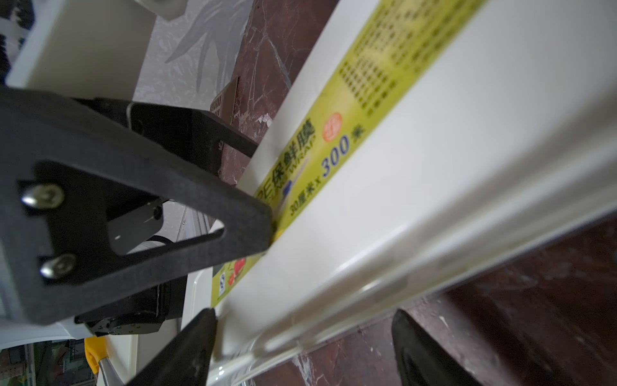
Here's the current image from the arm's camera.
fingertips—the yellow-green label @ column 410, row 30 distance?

approx 10.0 centimetres

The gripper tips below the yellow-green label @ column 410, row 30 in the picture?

yes

